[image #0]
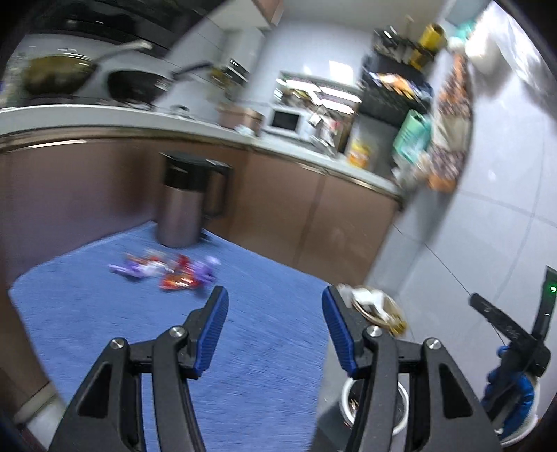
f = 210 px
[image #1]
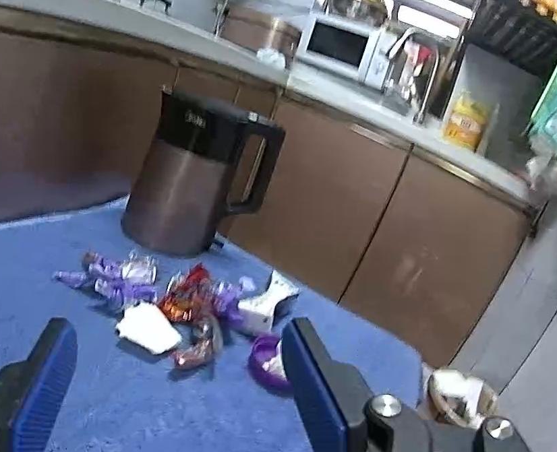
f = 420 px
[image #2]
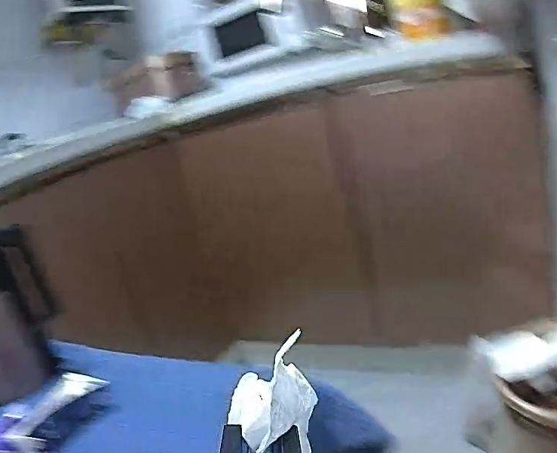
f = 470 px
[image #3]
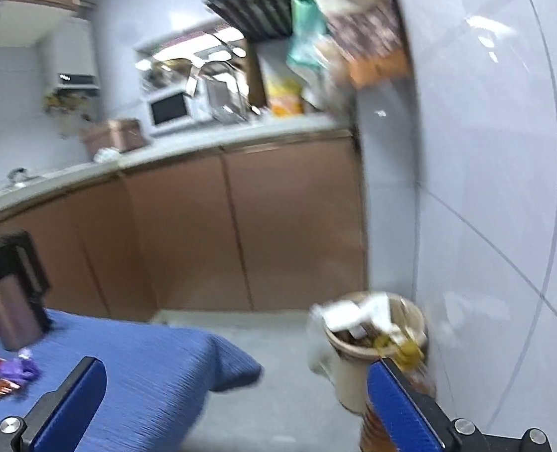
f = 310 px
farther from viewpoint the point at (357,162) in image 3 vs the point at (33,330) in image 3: The point at (357,162) in image 3.
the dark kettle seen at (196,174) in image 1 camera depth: 0.592 m.
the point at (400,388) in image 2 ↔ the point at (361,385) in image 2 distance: 0.111 m.
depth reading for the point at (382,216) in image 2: 1.045 m.
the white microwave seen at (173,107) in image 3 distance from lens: 1.537 m.
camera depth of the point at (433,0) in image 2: 1.236 m.
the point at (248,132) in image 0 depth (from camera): 1.174 m.
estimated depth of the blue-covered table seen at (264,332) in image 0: 0.364 m.
